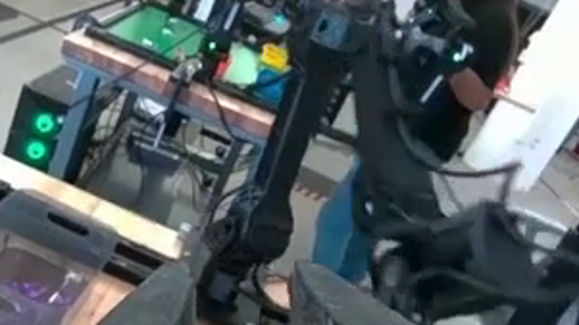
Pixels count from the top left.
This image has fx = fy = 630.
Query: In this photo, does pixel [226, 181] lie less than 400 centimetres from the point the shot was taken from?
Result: Yes.
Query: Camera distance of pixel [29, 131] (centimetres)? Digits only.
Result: 219.6
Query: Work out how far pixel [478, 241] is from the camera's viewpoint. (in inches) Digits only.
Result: 20.9
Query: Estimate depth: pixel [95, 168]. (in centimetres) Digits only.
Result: 261.9
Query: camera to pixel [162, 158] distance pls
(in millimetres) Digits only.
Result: 2798
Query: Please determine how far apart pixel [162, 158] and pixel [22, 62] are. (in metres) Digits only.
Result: 1.576
